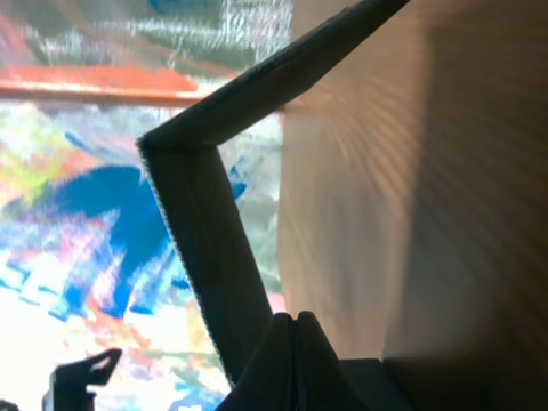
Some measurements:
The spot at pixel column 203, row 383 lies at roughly 1.324 metres from the camera.
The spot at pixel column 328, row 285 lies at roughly 0.475 metres from the camera.
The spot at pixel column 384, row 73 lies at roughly 0.298 metres from the camera.
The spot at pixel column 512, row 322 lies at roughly 0.162 metres from the camera.
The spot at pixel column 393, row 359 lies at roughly 0.283 metres from the camera.
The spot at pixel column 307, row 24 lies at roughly 0.594 metres from the camera.
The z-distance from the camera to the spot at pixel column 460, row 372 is 0.200 metres.
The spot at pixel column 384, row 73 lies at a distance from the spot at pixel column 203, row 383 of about 1.309 metres.
